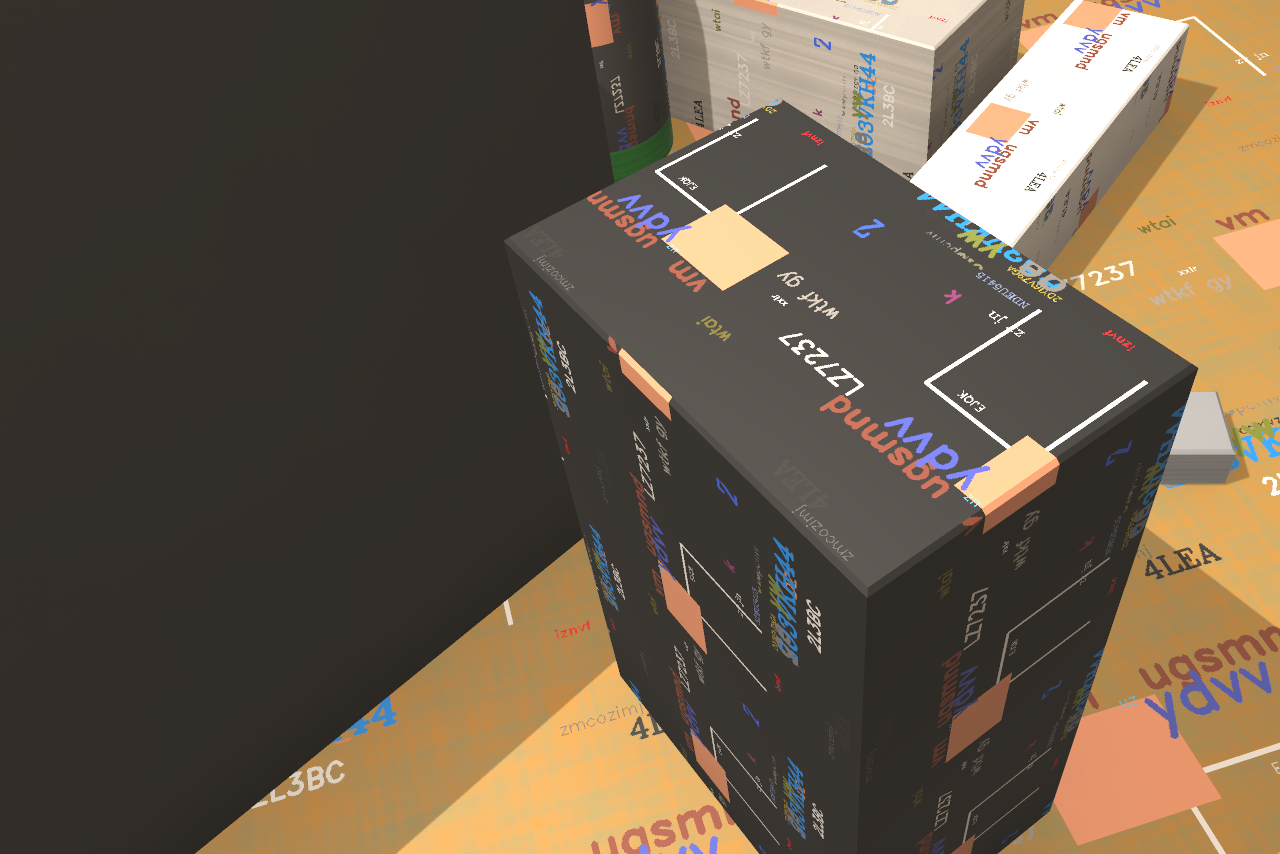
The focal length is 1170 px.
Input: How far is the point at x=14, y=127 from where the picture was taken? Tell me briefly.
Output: Depth: 188mm.
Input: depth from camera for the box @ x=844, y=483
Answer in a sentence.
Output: It's roughly 166mm from the lens.
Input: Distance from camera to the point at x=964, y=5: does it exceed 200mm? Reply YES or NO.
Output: YES
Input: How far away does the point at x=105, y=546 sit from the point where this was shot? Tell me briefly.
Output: Somewhere near 241mm.
